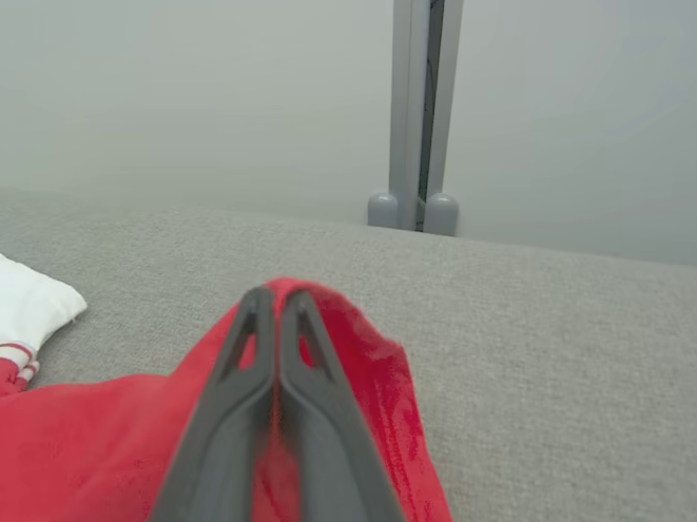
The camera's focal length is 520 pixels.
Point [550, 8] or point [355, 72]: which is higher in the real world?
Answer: point [550, 8]
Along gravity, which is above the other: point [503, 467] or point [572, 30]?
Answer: point [572, 30]
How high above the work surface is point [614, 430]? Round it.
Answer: 0 cm
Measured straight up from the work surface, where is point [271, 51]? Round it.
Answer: 6 cm
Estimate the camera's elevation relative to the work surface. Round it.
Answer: 18 cm
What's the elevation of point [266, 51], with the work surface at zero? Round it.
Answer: 6 cm
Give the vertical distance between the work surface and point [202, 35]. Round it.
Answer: 8 cm
